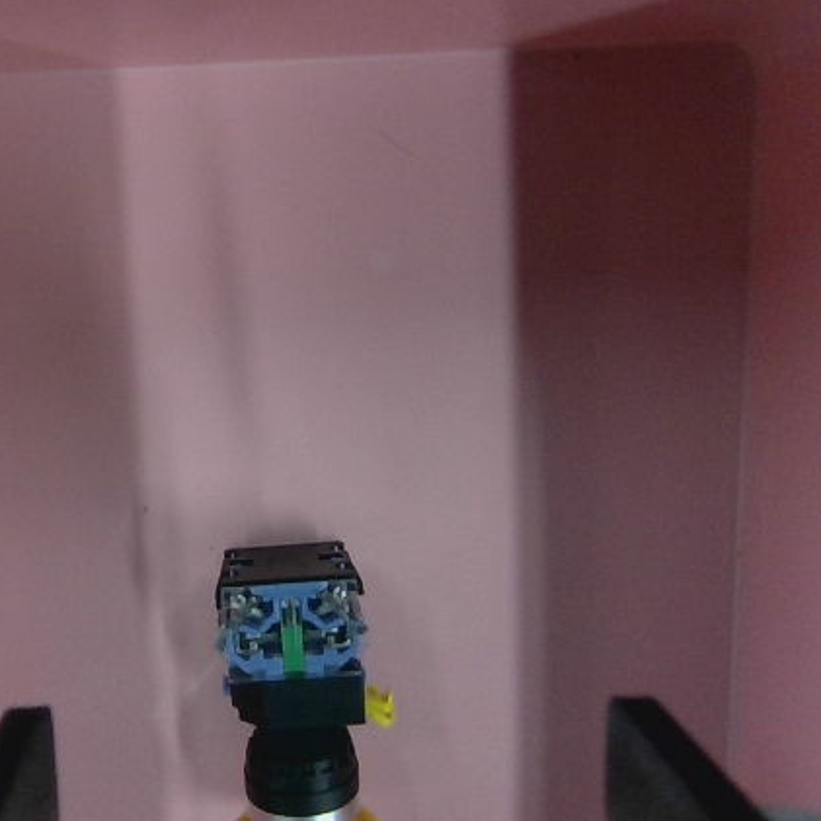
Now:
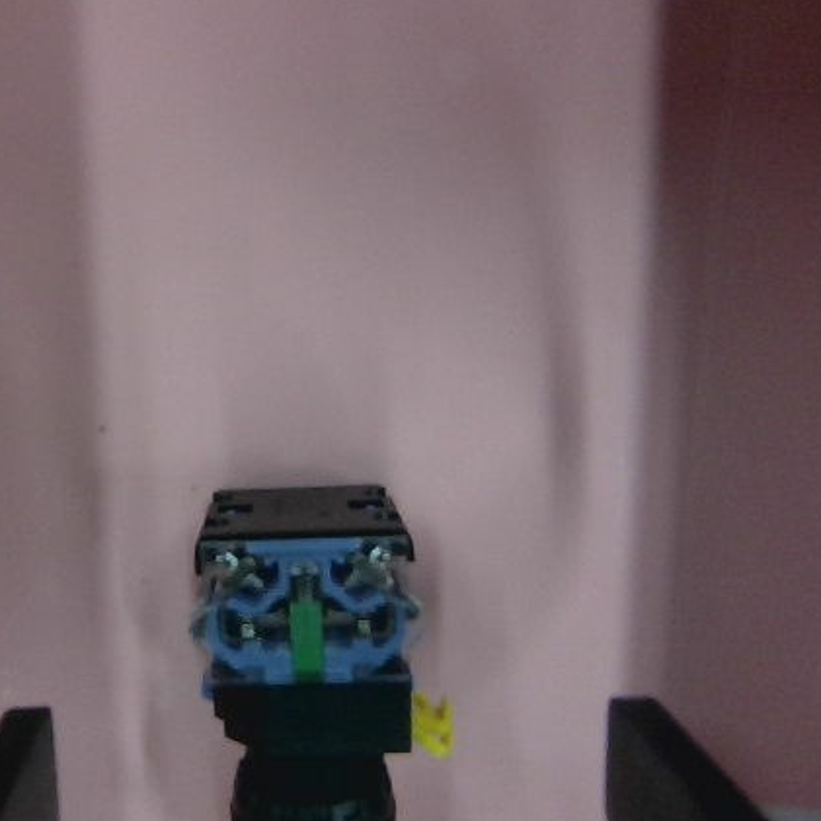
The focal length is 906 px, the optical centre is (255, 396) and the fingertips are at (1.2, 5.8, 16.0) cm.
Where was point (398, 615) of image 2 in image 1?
[353, 631]
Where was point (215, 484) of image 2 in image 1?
[226, 545]
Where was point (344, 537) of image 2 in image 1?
[315, 581]
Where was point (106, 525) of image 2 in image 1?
[149, 574]
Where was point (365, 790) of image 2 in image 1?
[336, 751]
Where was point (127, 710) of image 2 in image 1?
[165, 703]
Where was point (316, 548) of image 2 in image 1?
[297, 589]
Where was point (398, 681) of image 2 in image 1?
[355, 675]
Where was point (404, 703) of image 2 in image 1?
[360, 690]
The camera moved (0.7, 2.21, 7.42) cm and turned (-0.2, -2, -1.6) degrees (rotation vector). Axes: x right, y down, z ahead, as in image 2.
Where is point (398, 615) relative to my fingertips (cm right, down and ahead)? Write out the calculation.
Same point in image 1: (353, 631)
Lens distortion: small
With the camera's turn undone = (353, 631) rotated by (0.2, 2, 1.6) degrees = (378, 632)
Parallax in x = 378 - 398 = -20 px
Pixels from centre = 378 - 255 = 123 px
Depth = (focal length · move right - pixels from centre · move ahead) / parallax = (906 · 0.7 - 123 · 7.42) / (-20) = (634.2 - 912.66) / (-20) = -278.46 / (-20) = 13.9 cm
Right of the camera = (x - centre x) · depth / focal length = (398 - 255) · 13.9 / 906 = 2.2 cm
Down from the camera = (y - centre y) · depth / focal length = (615 - 396) · 13.9 / 906 = 3.4 cm
Offset = (right, down, depth) - fingertips = (2.2, 3.4, 13.9) - (1.2, 5.8, 16.0) = (1.0, -2.4, -2.1) cm
Between the fingers? no
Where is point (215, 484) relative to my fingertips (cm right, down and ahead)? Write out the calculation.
Same point in image 1: (226, 545)
Lens distortion: small
With the camera's turn undone = (226, 545) rotated by (0.2, 2, 1.6) degrees = (254, 541)
Parallax in y = 541 - 484 = 57 px
Pixels from centre = 541 - 396 = 145 px
Depth = (focal length · move down - pixels from centre · move ahead) / parallax = (906 · 2.21 - 145 · 7.42) / 57 = (2002.26 - 1075.9) / 57 = 926.36 / 57 = 16.3 cm
Right of the camera = (x - centre x) · depth / focal length = (215 - 255) · 16.3 / 906 = -0.7 cm
Down from the camera = (y - centre y) · depth / focal length = (484 - 396) · 16.3 / 906 = 1.6 cm
Offset = (right, down, depth) - fingertips = (-0.7, 1.6, 16.3) - (1.2, 5.8, 16.0) = (-1.9, -4.2, 0.3) cm
Between the fingers? no
